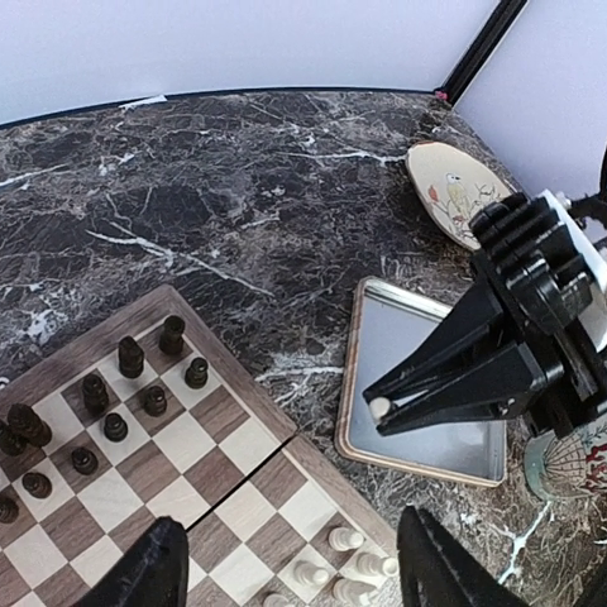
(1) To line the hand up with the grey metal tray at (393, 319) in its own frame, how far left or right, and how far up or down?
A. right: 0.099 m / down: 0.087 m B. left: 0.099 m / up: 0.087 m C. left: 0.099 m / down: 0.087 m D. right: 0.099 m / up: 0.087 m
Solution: A
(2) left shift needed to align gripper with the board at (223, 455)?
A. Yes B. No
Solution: A
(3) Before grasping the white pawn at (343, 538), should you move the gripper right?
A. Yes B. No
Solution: A
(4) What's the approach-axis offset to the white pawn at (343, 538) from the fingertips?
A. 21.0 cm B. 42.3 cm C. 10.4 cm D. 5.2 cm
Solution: C
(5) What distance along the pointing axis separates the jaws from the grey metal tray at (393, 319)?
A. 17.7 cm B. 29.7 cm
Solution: B
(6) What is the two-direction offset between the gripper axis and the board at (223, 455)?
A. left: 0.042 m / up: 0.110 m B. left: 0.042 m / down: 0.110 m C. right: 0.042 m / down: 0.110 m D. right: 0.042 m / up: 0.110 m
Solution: B
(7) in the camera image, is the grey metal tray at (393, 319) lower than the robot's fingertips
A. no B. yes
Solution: A
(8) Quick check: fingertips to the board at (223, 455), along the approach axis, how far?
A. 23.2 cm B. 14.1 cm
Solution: B
